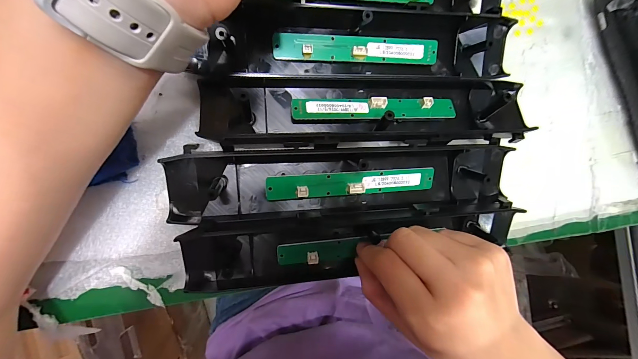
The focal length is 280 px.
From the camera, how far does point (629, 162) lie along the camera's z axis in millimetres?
280

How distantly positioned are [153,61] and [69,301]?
0.672 ft

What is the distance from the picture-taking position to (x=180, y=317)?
75.9 cm

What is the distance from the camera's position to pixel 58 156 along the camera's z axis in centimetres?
11.3

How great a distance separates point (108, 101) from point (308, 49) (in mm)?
149

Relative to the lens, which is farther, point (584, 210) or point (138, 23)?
point (584, 210)

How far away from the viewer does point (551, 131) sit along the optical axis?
0.27 m

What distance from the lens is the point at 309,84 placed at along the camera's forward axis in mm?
230

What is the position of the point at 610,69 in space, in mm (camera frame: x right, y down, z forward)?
(289, -110, 274)

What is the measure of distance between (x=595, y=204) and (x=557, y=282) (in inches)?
47.03

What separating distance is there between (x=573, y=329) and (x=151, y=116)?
1.54 meters

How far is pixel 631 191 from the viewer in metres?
0.28

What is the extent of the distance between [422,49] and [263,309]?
33.1 cm

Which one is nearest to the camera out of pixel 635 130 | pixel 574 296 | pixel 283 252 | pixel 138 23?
pixel 138 23

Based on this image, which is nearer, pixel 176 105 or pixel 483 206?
pixel 176 105

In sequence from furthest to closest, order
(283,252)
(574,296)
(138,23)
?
(574,296) > (283,252) > (138,23)

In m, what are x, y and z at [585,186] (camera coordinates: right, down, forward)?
(0.264, 0.007, 0.274)

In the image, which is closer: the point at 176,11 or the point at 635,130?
the point at 176,11

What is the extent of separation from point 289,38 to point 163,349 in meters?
0.71

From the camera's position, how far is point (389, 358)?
236 mm

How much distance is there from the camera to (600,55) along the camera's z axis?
0.28 meters

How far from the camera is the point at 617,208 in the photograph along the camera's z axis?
11.06 inches

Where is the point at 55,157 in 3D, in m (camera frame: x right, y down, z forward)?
(-0.108, -0.009, 0.113)
